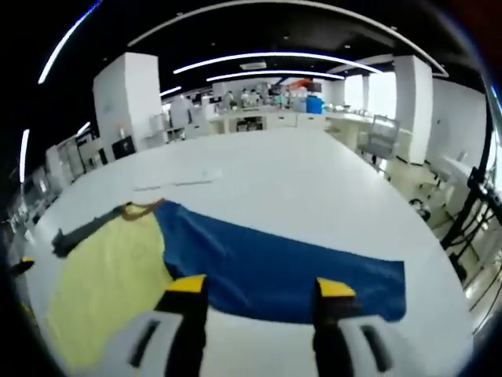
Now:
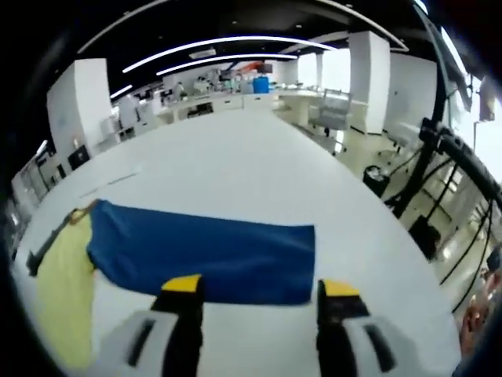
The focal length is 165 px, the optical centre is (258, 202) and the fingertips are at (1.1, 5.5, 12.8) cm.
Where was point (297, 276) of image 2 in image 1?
[391, 304]
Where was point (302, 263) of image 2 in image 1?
[394, 293]
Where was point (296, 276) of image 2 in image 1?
[390, 304]
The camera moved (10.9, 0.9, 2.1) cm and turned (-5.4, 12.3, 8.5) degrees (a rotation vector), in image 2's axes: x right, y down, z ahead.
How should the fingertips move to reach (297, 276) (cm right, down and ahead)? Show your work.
Match in image 1: (391, 304)
Lens distortion: too large to triangulate
Depth by eye ≈ 13.5 cm
Right of the camera ≈ 3.6 cm
Down from the camera ≈ 6.6 cm
From the fingertips = (right, down, depth) - fingertips = (3.6, 6.6, 13.5) - (1.1, 5.5, 12.8) = (2.5, 1.1, 0.7) cm
Would closing now pinch that exact spot? maybe
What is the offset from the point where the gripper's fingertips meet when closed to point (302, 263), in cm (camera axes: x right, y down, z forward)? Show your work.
Match in image 1: (394, 293)
Lens distortion: too large to triangulate
Depth by eye ≈ 14.5 cm
Right of the camera ≈ 4.2 cm
Down from the camera ≈ 5.8 cm
From the fingertips = (right, down, depth) - fingertips = (4.2, 5.8, 14.5) - (1.1, 5.5, 12.8) = (3.1, 0.3, 1.7) cm
Would closing now pinch that exact spot? no
